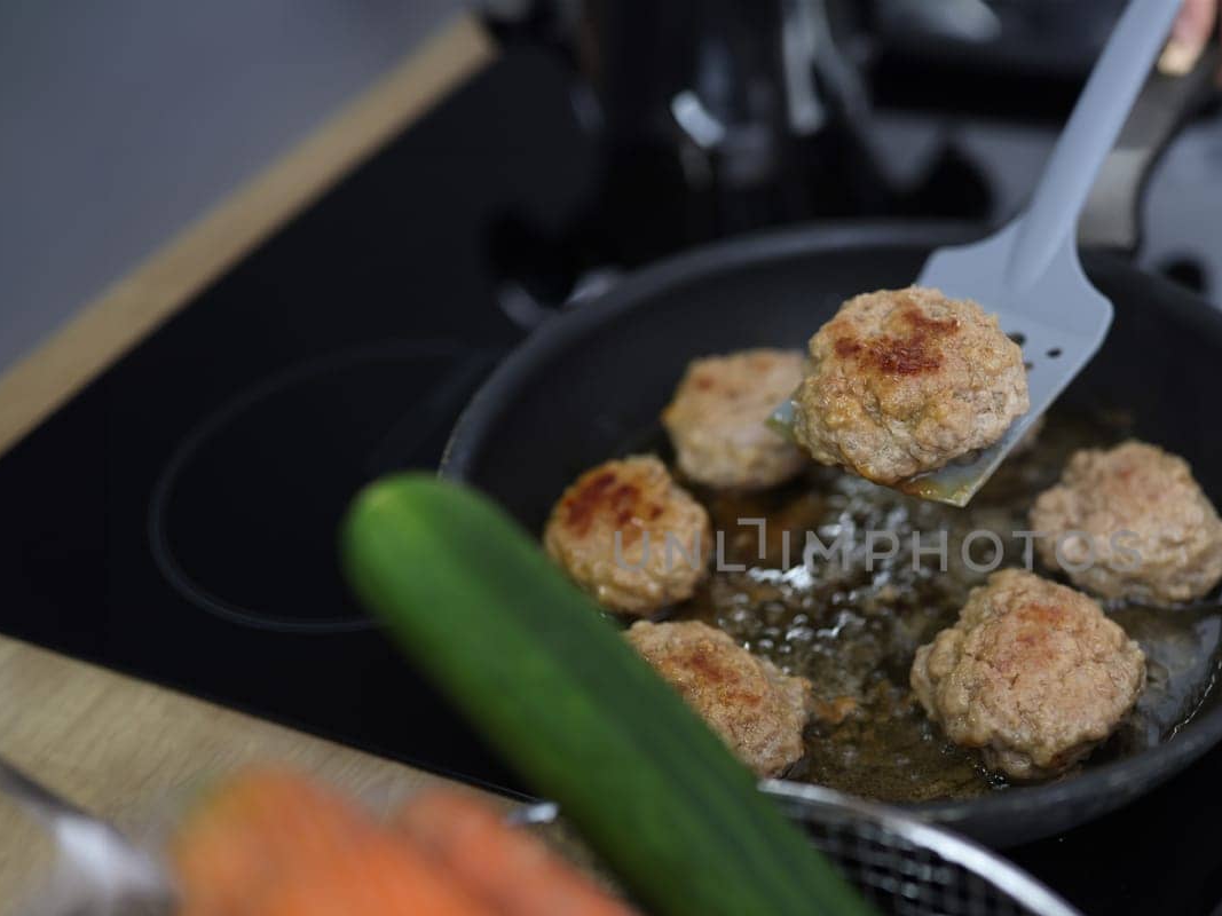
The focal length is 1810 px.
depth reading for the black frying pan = 61.0 cm.
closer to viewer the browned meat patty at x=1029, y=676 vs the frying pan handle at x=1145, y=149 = The browned meat patty.
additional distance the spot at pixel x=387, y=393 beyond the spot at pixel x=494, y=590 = 28.2 cm.
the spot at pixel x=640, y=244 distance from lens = 74.4 cm.
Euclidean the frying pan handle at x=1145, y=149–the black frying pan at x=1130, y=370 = 7.9 cm.
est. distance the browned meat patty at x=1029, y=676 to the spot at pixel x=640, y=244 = 31.8 cm.
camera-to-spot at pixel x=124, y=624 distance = 57.9 cm.
